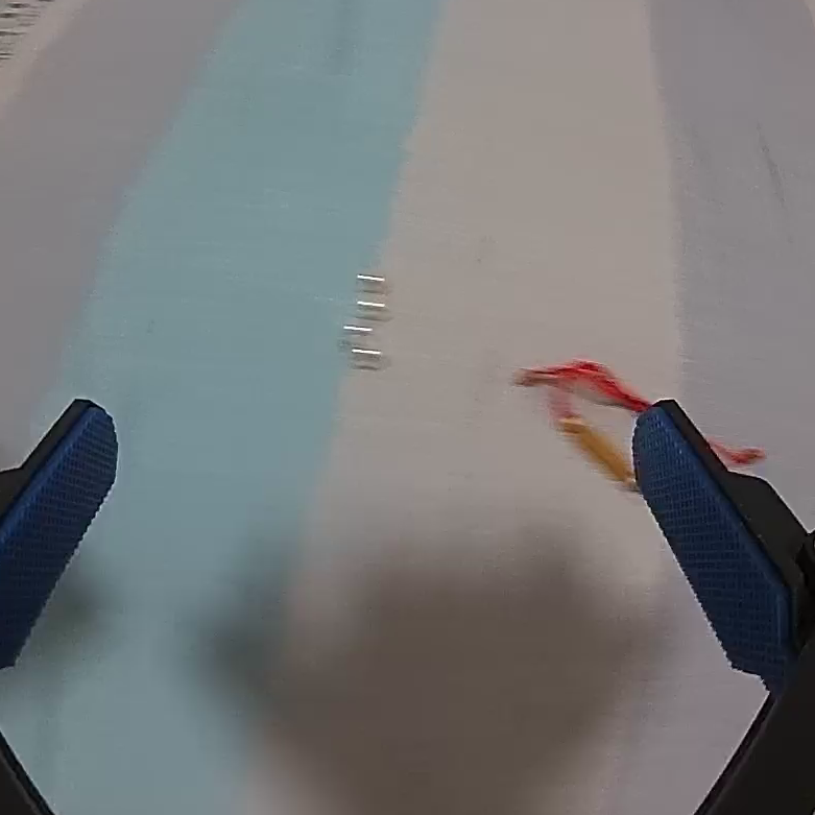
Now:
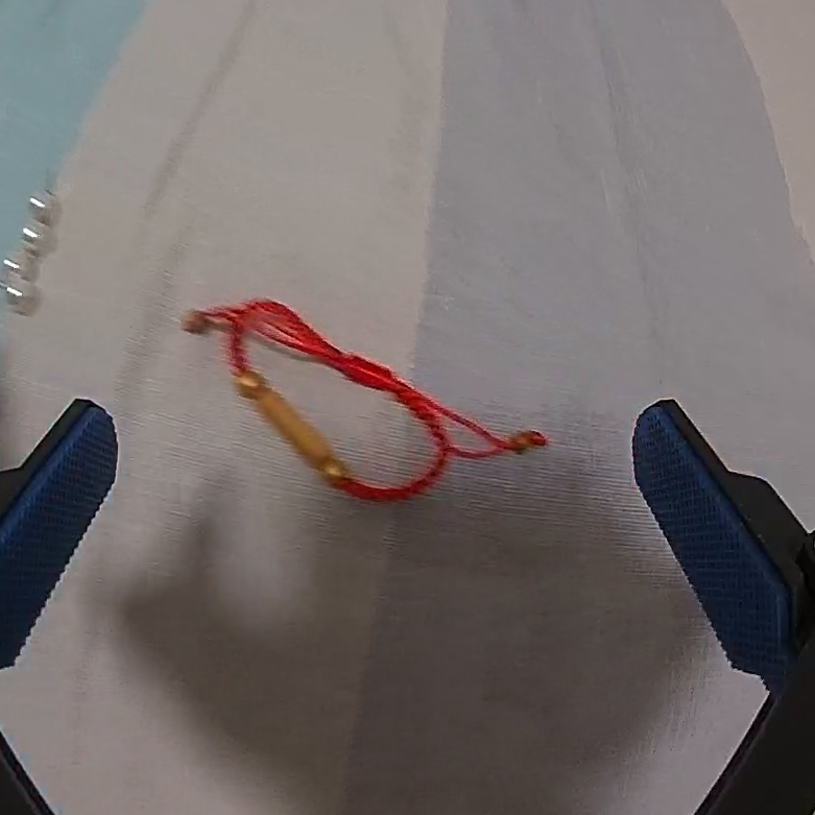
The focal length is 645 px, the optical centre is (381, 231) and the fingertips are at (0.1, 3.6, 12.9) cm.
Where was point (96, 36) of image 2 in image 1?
[380, 129]
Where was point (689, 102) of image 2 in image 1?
out of view
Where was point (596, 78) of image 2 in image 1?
[769, 189]
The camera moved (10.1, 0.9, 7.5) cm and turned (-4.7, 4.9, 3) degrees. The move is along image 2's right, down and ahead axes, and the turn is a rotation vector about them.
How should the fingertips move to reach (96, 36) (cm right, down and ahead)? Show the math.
Same point in image 1: (380, 129)
Lens distortion: too large to triangulate
Depth by eye ~ 27.1 cm
Right of the camera ~ -13.4 cm
Down from the camera ~ -9.2 cm
Offset = (right, down, depth) - fingertips = (-13.4, -9.2, 27.1) - (0.1, 3.6, 12.9) = (-13.5, -12.8, 14.2) cm
Between the fingers? no
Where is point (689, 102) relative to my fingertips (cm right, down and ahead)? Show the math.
Same point in image 1: out of view, so can't triangulate
Depth by eye ~ 23.8 cm
Right of the camera ~ 12.6 cm
Down from the camera ~ -5.3 cm
Offset = (right, down, depth) - fingertips = (12.6, -5.3, 23.8) - (0.1, 3.6, 12.9) = (12.5, -8.9, 10.9) cm
Between the fingers? no
